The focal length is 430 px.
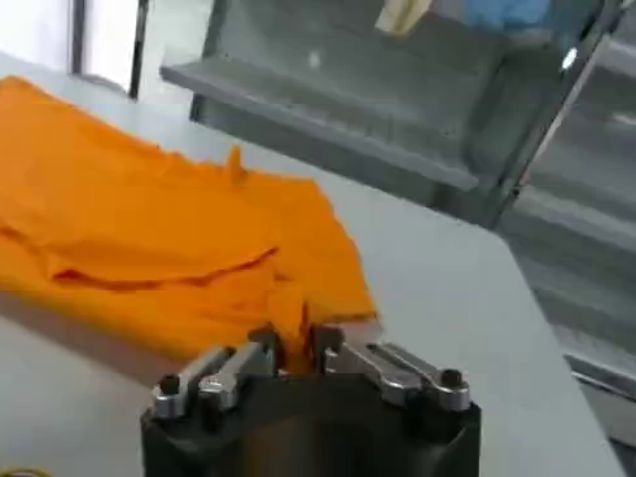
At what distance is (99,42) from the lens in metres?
1.75

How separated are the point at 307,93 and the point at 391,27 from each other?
418 mm

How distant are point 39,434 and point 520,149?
1035 mm

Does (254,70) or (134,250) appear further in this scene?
(254,70)

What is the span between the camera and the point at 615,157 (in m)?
1.37

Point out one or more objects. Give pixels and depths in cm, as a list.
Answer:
- orange T-shirt [100, 195]: 37.0 cm

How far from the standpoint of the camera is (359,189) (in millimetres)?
623

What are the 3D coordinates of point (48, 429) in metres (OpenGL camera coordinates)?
(-0.130, -0.092, -0.194)

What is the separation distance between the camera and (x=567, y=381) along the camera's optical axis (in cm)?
37.9

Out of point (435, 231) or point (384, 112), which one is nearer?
point (435, 231)

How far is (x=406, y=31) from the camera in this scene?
1.02 metres

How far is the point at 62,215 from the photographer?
1.056ft

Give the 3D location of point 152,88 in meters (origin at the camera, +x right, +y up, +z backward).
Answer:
(-0.482, 0.433, -1.214)

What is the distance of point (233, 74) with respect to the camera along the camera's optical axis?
130.3cm

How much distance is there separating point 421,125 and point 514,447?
50.78 inches

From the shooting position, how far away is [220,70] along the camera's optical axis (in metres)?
1.30

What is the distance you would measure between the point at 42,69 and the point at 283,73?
3.027 ft

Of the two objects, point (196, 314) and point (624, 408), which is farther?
point (624, 408)
